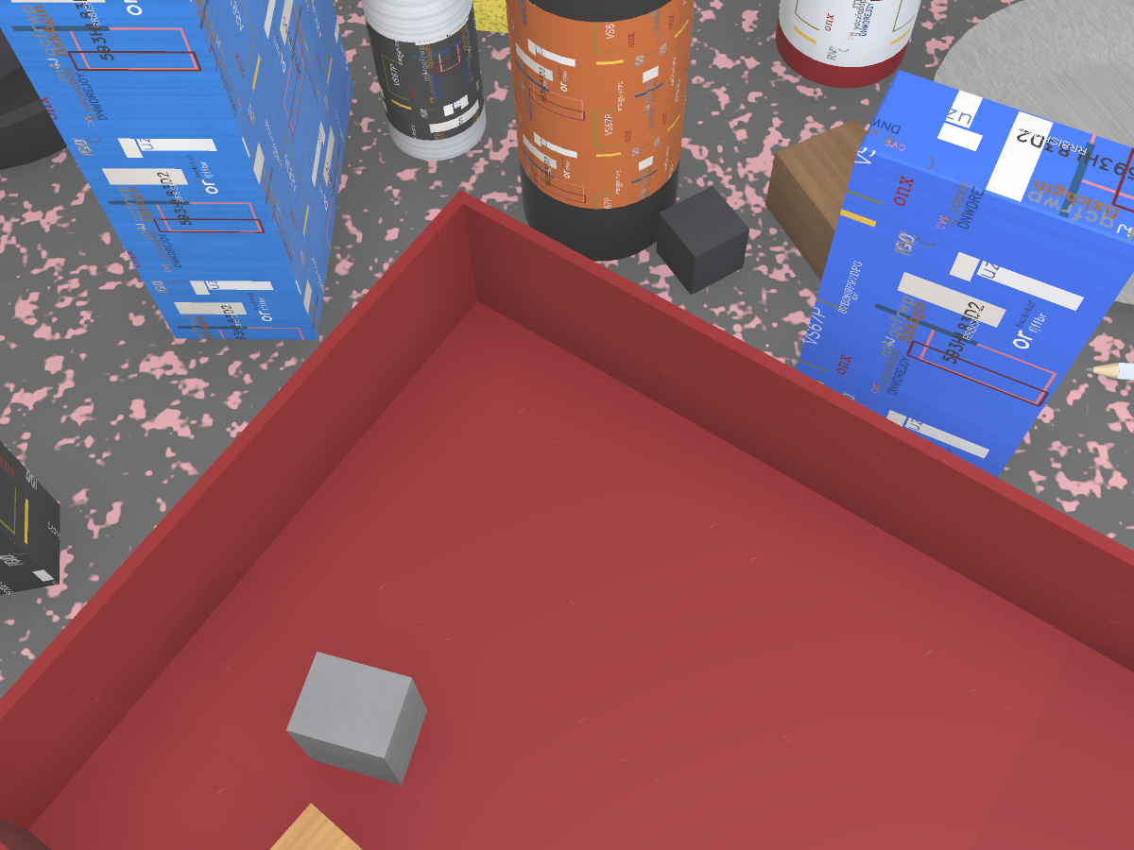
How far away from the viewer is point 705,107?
0.631 metres

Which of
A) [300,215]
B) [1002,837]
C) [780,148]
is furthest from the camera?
[780,148]

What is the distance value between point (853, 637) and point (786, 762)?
2.32 inches

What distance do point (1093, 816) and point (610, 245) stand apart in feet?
1.032

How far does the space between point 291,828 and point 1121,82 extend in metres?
0.536

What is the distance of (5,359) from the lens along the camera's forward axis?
0.566m

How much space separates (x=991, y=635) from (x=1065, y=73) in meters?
0.315

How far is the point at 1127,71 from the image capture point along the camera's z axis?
631mm

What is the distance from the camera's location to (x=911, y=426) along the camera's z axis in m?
0.517

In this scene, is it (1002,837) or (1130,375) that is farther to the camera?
(1130,375)

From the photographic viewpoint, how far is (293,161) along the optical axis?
1.705 feet

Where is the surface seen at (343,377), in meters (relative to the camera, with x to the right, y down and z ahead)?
(-0.091, -0.019, 0.496)

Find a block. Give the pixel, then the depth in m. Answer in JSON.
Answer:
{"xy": [701, 240], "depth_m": 0.553}

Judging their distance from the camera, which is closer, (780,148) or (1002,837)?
(1002,837)

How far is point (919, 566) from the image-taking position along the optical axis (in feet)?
1.657

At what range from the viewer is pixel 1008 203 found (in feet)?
1.274

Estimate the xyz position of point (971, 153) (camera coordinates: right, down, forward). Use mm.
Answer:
(132, -88, 396)

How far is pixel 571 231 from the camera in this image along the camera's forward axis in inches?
22.42
